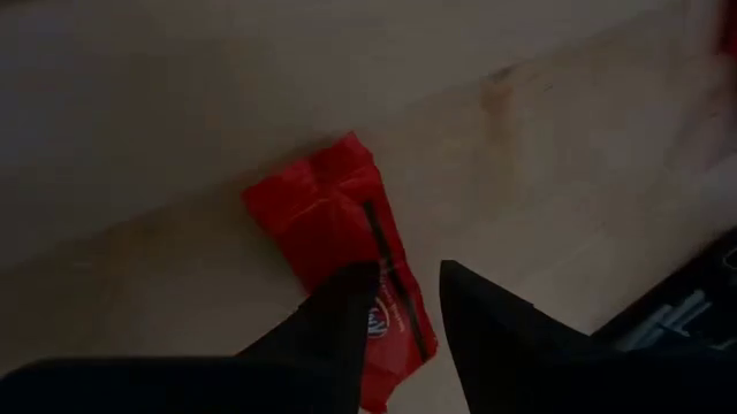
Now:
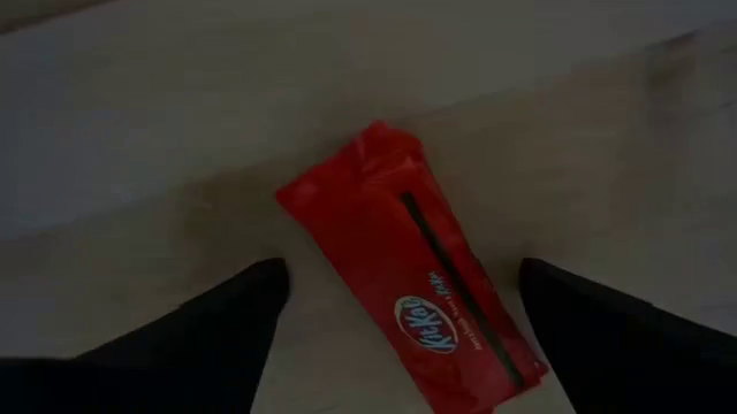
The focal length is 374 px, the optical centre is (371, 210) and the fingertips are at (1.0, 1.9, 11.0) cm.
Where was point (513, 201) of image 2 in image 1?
[405, 206]
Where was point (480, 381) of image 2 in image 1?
[399, 358]
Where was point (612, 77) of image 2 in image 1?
[463, 102]
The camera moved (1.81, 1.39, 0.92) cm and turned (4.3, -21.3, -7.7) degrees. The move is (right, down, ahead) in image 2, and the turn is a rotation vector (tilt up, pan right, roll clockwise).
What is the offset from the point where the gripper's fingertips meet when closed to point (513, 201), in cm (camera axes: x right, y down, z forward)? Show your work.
In image 1: (405, 206)
Lens distortion: small
With the camera's turn undone = (405, 206) rotated by (-4.3, 21.3, 7.7) degrees = (556, 251)
Disparity in y = 251 − 201 = 50 px
Pixels from centre = 251 − 210 = 41 px
Depth = (focal length × move down − pixels from centre × move ahead) ÷ disparity = (374 × 1.39 − 41 × 0.92) ÷ 50 = (519.86 − 37.72) ÷ 50 = 482.14 ÷ 50 = 9.6 cm
Right of the camera = (x − centre x) × depth ÷ focal length = (513 − 371) × 9.6 ÷ 374 = 3.6 cm
Down from the camera = (y − centre y) × depth ÷ focal length = (201 − 210) × 9.6 ÷ 374 = -0.2 cm
From the fingertips = (right, down, depth) − fingertips = (3.6, -0.2, 9.6) − (1.0, 1.9, 11.0) = (2.6, -2.1, -1.4) cm
Would the fingertips close on that exact spot? no
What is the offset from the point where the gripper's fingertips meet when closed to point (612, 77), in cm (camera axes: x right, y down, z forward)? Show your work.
In image 1: (463, 102)
Lens distortion: small
With the camera's turn undone = (463, 102) rotated by (-4.3, 21.3, 7.7) degrees = (645, 140)
Disparity in y = 140 − 77 = 63 px
Pixels from centre = 140 − 210 = -70 px
Depth = (focal length × move down − pixels from centre × move ahead) ÷ disparity = (374 × 1.39 − (-70) × 0.92) ÷ 63 = (519.86 − (-64.4)) ÷ 63 = 584.26 ÷ 63 = 9.3 cm
Right of the camera = (x − centre x) × depth ÷ focal length = (612 − 371) × 9.3 ÷ 374 = 6.0 cm
Down from the camera = (y − centre y) × depth ÷ focal length = (77 − 210) × 9.3 ÷ 374 = -3.3 cm
From the fingertips = (right, down, depth) − fingertips = (6.0, -3.3, 9.3) − (1.0, 1.9, 11.0) = (5.0, -5.2, -1.7) cm
Would the fingertips close on that exact spot? no
